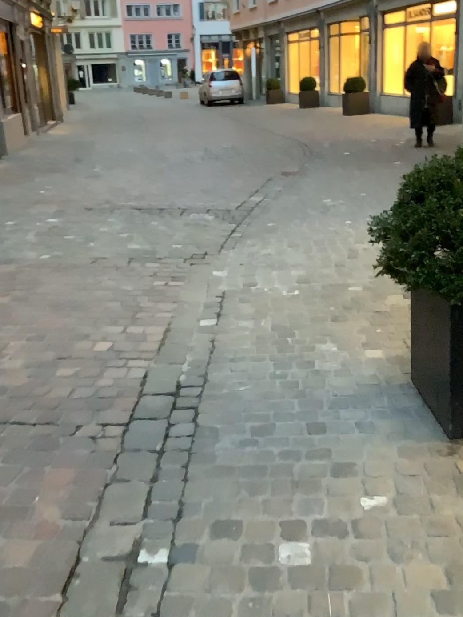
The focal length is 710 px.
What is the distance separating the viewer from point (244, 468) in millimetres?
2454

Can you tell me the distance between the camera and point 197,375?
323 centimetres

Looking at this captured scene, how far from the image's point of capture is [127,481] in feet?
7.94

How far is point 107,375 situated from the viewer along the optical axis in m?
3.25

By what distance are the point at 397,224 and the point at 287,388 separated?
2.97 feet

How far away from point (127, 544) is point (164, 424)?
0.73m

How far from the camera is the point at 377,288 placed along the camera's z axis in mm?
4197

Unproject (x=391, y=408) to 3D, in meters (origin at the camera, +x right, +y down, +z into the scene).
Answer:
(0.62, 0.39, 2.79)

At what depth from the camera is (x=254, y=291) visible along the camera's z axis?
432 cm

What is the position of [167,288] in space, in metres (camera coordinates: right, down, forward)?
(-0.40, -0.13, 4.45)

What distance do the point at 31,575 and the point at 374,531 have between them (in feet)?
3.15

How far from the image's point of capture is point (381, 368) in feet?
10.4

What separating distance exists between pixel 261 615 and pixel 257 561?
20 cm

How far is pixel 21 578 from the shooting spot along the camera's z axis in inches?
77.3

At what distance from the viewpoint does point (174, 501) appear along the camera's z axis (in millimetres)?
2296

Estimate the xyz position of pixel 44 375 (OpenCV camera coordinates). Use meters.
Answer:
(-0.85, 0.30, 3.25)
